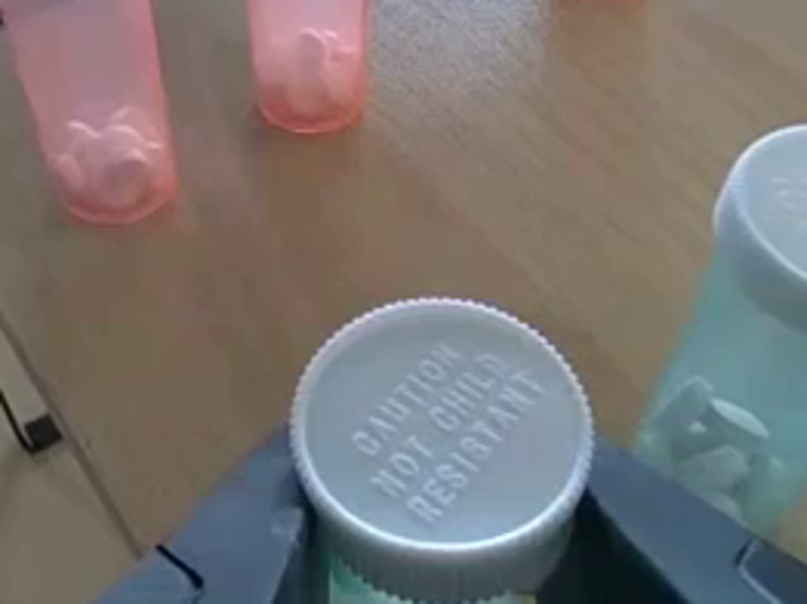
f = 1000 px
Planning a pinch grasp on the white cap @ 438,399: how wide is it?

26 millimetres

How far does the camera sit from the white cap @ 438,399?

91 millimetres

